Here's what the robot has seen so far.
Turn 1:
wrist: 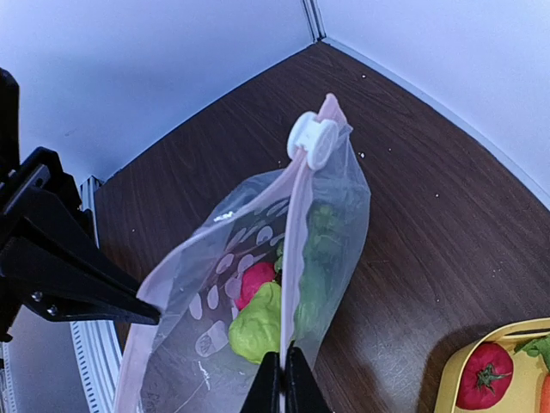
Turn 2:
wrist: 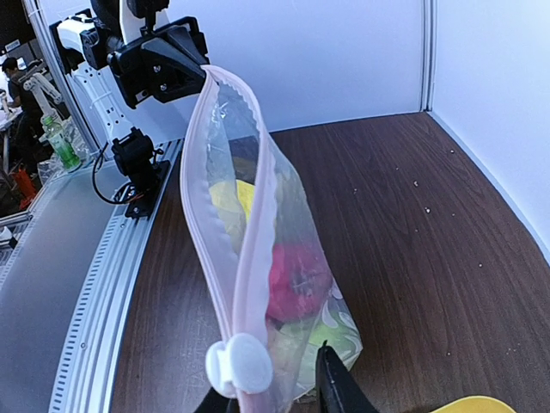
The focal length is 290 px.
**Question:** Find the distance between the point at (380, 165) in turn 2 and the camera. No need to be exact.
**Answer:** 57cm

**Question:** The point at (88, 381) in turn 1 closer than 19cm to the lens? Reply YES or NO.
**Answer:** NO

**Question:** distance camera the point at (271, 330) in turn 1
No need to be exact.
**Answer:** 26cm

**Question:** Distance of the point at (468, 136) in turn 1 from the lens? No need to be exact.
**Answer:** 42cm

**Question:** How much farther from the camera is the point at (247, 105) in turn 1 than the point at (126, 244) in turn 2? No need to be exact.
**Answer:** 8cm

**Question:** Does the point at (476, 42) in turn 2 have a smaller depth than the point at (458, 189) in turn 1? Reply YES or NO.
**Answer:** NO

